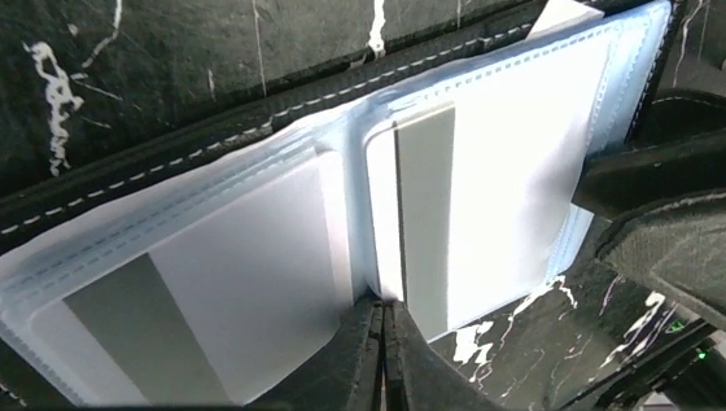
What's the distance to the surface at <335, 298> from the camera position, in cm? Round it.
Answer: 13 cm
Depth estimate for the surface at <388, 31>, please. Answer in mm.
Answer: 96 mm
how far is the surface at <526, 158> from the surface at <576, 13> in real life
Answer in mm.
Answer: 32 mm
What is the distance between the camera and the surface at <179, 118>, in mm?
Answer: 87 mm
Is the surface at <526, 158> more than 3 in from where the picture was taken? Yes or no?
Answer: yes
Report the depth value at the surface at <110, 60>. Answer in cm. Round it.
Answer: 8 cm
